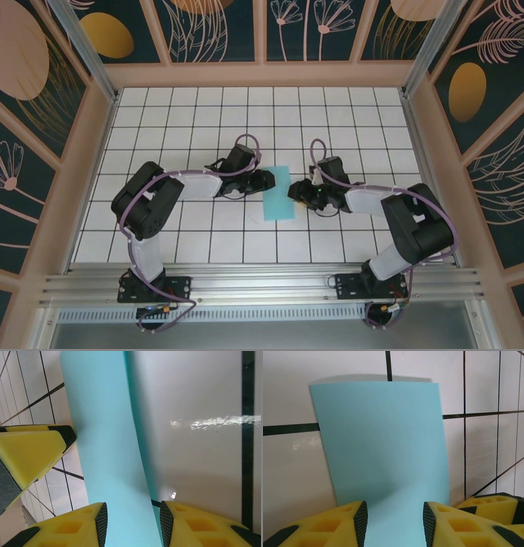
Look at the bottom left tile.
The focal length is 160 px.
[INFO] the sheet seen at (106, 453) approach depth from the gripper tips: 5 cm.
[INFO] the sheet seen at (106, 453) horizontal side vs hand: Left.
